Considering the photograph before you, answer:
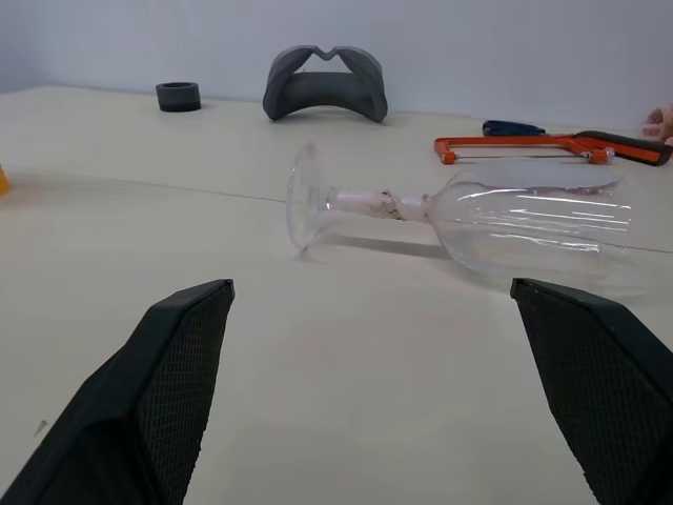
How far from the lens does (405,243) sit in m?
0.279

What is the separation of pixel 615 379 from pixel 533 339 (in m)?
0.026

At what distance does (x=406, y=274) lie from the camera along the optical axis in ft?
0.812

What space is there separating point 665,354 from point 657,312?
196mm

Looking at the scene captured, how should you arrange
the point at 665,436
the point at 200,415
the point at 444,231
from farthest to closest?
the point at 444,231, the point at 200,415, the point at 665,436

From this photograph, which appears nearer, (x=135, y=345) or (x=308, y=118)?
(x=135, y=345)

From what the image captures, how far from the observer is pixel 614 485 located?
0.066m

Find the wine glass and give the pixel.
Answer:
[473,216]

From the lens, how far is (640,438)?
0.198ft

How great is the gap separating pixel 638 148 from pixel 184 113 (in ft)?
1.943

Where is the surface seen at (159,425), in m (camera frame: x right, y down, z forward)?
(-0.025, 0.025, 0.061)

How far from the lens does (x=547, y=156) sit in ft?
1.518

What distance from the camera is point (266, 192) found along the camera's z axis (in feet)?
1.170

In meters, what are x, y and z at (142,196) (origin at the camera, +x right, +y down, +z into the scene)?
(-0.158, -0.048, 0.345)

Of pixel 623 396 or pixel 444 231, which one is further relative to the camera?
pixel 444 231

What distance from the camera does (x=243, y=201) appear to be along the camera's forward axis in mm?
337

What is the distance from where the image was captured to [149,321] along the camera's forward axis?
70mm

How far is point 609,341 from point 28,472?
0.282 feet
